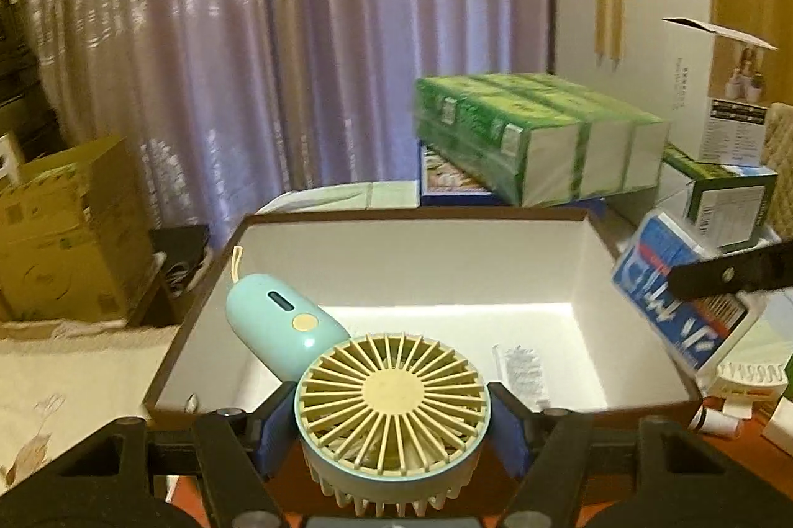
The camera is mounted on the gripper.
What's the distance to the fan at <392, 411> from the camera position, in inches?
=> about 5.1 in
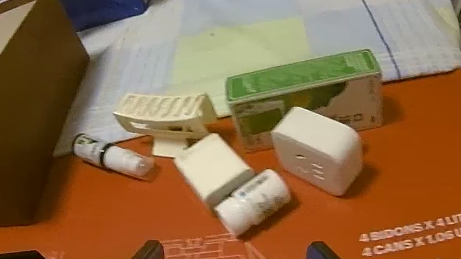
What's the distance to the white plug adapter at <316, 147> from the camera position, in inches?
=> about 10.1 in
